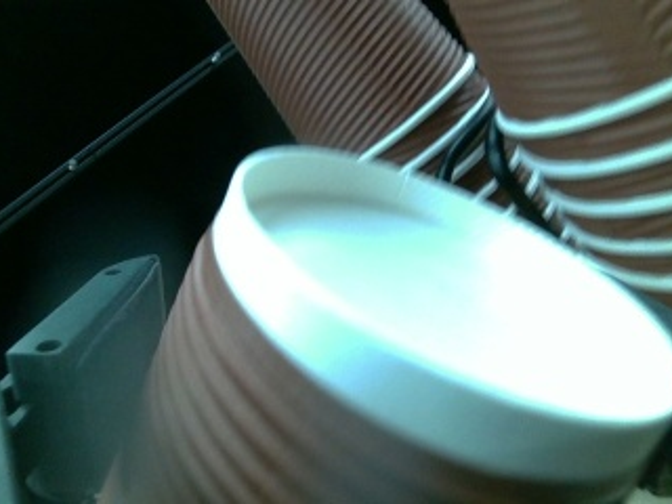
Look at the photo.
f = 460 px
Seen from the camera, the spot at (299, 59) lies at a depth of 18.5 cm.
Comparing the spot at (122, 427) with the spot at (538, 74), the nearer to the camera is the spot at (122, 427).
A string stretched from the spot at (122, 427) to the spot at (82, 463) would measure 0.8 cm.
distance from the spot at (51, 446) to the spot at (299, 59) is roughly 16.4 cm
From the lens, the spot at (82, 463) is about 6.6 cm away.
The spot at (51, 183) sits 104.8 cm from the camera.
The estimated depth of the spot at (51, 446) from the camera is 6.3 cm.
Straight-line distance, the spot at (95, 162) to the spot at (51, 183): 12.1 cm.
